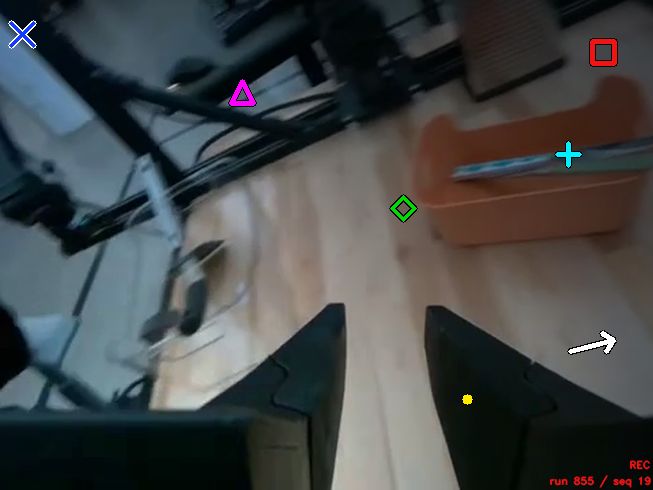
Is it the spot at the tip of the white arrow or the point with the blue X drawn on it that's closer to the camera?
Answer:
spot at the tip of the white arrow
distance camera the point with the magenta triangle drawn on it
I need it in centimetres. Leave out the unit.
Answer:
96.0
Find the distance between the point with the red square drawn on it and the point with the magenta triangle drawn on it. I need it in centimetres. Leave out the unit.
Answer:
67.8
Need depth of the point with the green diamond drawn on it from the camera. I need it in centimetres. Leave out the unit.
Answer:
53.0
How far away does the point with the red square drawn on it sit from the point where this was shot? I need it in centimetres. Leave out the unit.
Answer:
54.5
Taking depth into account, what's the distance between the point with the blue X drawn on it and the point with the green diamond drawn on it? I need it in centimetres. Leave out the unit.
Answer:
52.4
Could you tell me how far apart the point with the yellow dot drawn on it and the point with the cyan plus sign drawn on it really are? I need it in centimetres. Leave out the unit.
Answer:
39.0
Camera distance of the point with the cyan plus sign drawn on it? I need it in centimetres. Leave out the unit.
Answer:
39.5
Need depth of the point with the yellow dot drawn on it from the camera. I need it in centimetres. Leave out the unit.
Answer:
7.7
